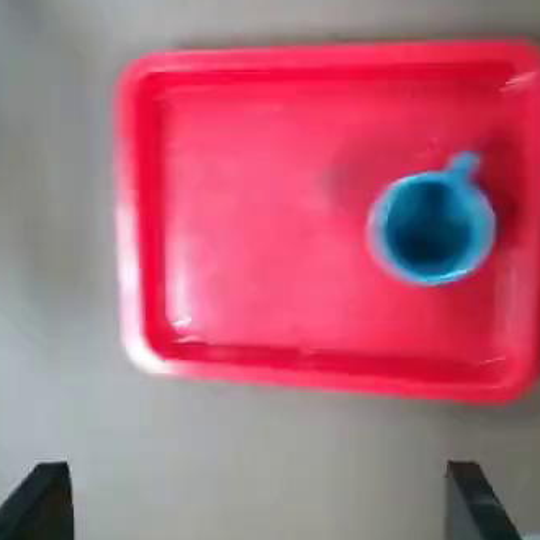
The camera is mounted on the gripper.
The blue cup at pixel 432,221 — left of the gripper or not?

no

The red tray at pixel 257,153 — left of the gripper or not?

yes

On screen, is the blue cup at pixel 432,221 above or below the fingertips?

above

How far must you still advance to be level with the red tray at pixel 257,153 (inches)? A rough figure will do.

15 inches

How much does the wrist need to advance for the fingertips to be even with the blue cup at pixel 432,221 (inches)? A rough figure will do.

13 inches

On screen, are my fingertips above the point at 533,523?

yes

